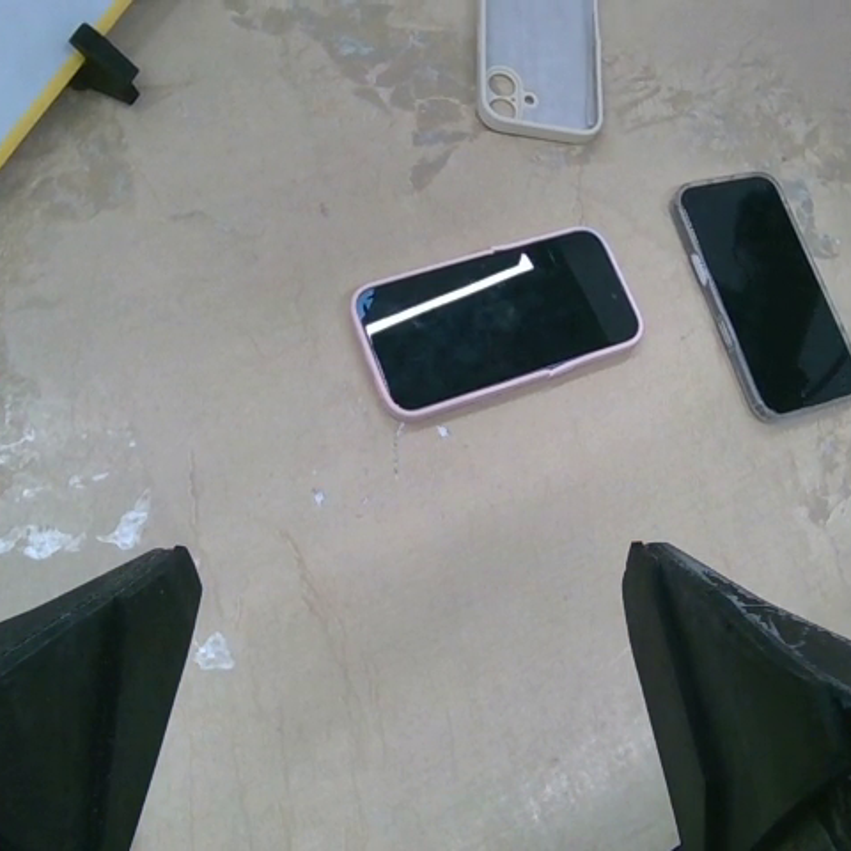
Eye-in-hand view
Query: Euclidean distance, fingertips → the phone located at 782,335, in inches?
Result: 14.2 inches
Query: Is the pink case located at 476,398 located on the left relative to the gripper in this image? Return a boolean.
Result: false
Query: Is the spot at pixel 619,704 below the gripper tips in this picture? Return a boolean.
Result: true
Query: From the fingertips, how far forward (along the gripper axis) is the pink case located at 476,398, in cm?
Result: 19.3 centimetres
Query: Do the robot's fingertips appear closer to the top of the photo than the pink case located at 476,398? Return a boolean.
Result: false
